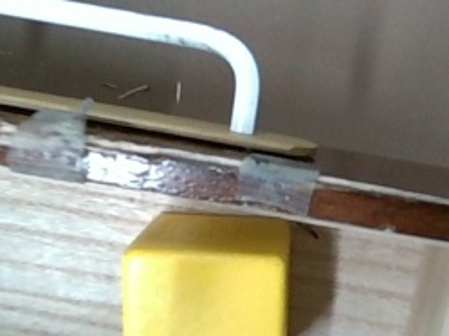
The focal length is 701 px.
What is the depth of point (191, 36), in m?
0.21
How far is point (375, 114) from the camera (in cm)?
36.1
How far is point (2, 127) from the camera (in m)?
0.19
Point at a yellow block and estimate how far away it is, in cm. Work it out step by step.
Position in the image: (206, 308)
Opposite edges: (121, 306), (287, 314)
Apparent size = sqrt((287 - 121)**2 + (314 - 306)**2) = 166 px
Physical size ~ 5.1 cm
Distance from the camera = focal length * physical size / apparent size = 701 * 5.1 / 166 = 21.5 cm
